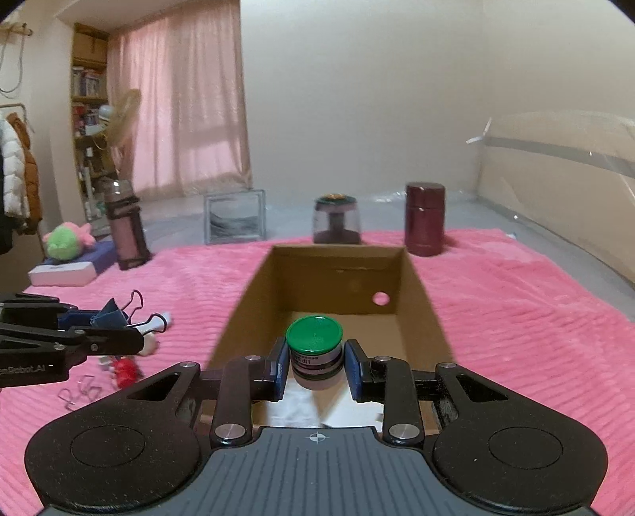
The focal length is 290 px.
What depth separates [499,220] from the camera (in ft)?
3.459

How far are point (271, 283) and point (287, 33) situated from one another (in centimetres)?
140.7

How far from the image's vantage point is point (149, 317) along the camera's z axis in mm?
548

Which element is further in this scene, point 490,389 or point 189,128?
point 189,128

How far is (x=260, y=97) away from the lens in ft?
4.215

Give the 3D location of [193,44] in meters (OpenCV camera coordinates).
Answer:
(-0.971, -1.817, 1.686)

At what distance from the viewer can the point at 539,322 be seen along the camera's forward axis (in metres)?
0.439

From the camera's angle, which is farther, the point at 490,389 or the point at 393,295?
the point at 393,295

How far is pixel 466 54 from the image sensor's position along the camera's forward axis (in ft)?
3.734

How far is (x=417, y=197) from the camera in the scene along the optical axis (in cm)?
72.7

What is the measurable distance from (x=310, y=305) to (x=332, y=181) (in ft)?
3.564

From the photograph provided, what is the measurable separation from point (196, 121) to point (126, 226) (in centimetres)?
159.7

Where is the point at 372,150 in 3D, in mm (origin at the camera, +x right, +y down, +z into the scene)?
(282, -623, 1404)

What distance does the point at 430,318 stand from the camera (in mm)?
310

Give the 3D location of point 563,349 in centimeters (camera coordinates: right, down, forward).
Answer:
(42.3, 13.1, 36.7)

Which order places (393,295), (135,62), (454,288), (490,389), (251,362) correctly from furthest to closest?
(135,62) > (454,288) > (393,295) > (251,362) > (490,389)

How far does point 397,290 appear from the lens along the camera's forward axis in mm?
494

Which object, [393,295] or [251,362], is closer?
[251,362]

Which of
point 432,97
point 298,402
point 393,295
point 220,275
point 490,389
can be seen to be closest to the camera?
point 490,389

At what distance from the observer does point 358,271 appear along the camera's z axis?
482mm

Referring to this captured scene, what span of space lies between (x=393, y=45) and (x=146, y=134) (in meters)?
1.983

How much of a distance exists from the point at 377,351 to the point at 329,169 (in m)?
1.198

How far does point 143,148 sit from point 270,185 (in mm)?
1449
